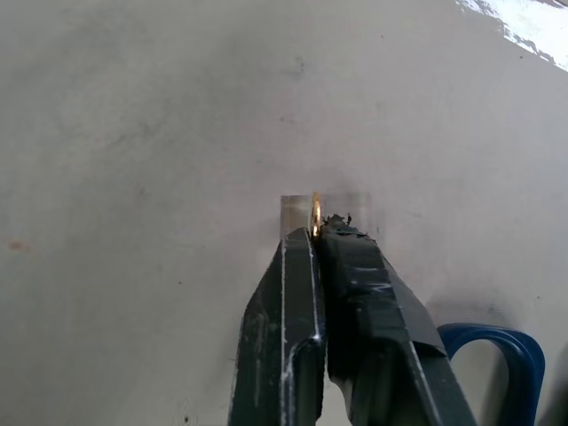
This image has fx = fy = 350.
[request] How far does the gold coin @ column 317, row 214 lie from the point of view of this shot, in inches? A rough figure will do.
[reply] 4 inches
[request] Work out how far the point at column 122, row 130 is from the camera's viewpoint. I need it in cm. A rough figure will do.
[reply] 13 centimeters
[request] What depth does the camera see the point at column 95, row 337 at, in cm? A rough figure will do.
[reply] 11 centimeters
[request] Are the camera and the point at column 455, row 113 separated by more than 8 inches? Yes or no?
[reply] no
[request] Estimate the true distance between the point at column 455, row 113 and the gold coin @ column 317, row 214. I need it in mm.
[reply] 75 millimeters
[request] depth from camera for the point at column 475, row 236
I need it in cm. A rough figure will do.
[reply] 13 centimeters
